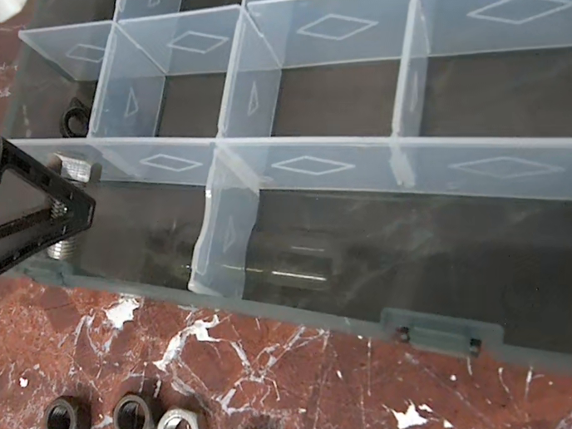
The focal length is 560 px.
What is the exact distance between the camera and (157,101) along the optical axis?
328mm

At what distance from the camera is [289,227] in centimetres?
28.8

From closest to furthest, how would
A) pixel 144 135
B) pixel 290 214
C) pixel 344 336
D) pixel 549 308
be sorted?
pixel 549 308, pixel 344 336, pixel 290 214, pixel 144 135

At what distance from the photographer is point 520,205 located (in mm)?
260

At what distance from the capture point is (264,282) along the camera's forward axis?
28.3 centimetres

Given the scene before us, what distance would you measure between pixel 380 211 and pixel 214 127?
103 millimetres

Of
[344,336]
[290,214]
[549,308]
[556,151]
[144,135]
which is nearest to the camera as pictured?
[556,151]

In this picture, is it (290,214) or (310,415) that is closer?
(310,415)

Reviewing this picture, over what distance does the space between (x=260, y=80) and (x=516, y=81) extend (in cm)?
11.3

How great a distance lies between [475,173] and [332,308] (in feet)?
0.270

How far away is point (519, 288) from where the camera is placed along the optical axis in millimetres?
252

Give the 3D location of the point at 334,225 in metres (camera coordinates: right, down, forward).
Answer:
(0.021, 0.006, 0.282)

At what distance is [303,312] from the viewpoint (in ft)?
0.735

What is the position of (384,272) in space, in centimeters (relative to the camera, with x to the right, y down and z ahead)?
(4.2, 2.6, 26.9)

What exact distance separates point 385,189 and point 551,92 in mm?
76

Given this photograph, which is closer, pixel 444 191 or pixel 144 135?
pixel 444 191

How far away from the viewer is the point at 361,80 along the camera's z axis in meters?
0.300

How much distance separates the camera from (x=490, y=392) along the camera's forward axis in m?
0.245

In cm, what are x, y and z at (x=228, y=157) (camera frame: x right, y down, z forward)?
(-2.8, -2.3, 25.5)

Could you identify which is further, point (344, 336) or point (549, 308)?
point (344, 336)

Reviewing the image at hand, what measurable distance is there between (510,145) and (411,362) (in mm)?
96

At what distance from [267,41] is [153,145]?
0.255 ft

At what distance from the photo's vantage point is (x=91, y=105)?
1.156 feet
